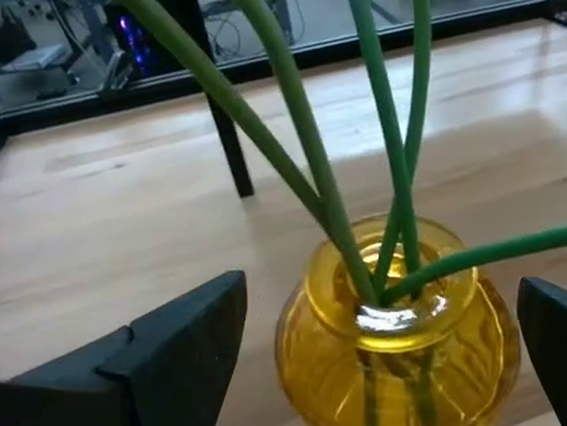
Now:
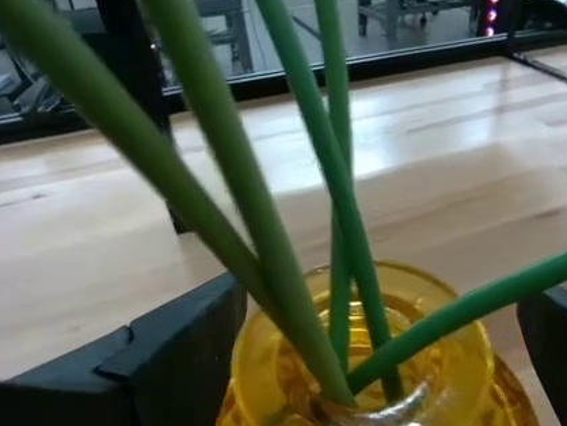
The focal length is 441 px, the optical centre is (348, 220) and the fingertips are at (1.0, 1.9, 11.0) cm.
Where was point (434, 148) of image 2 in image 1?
[470, 115]
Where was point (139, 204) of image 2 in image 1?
[205, 171]
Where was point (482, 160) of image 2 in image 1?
[515, 126]
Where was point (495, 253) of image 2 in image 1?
[520, 213]
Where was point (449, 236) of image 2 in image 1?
[478, 199]
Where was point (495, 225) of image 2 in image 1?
[523, 189]
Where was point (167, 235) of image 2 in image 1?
[232, 198]
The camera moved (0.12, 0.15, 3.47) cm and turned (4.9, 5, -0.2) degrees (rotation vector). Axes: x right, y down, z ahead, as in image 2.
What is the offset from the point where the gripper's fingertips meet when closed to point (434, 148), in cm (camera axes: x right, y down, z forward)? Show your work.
Same point in image 1: (470, 115)
Lens distortion: small
Corrected for the turn = (470, 115) rotated by (-4.9, -5, 0.2) degrees = (428, 156)
Parallax in y = 156 - 148 = 8 px, too small to triangulate
Depth ≈ 34.7 cm
Right of the camera = (x - centre x) × depth / focal length = (434 - 348) × 34.7 / 441 = 6.8 cm
Down from the camera = (y - centre y) × depth / focal length = (148 - 220) × 34.7 / 441 = -5.7 cm
From the fingertips = (right, down, depth) - fingertips = (6.8, -5.7, 34.7) - (1.0, 1.9, 11.0) = (5.8, -7.6, 23.7) cm
Would the fingertips close on that exact spot? no
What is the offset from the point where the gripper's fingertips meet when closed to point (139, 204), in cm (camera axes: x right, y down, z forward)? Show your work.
Same point in image 1: (205, 171)
Lens distortion: small
Corrected for the turn = (205, 171) rotated by (-4.9, -5, 0.2) degrees = (162, 207)
Parallax in x = 162 - 139 = 23 px
Pixels from centre = 162 - 348 = -186 px
Depth = (focal length × move right - pixels from centre × move ahead) / parallax = (441 × 0.12 - (-186) × 3.47) / 23 = (52.92 - (-645.42)) / 23 = 698.34 / 23 = 30.4 cm
Right of the camera = (x - centre x) × depth / focal length = (139 - 348) × 30.4 / 441 = -14.4 cm
Down from the camera = (y - centre y) × depth / focal length = (204 - 220) × 30.4 / 441 = -1.1 cm
From the fingertips = (right, down, depth) - fingertips = (-14.4, -1.1, 30.4) - (1.0, 1.9, 11.0) = (-15.4, -3.0, 19.4) cm
Would the fingertips close on that exact spot? no
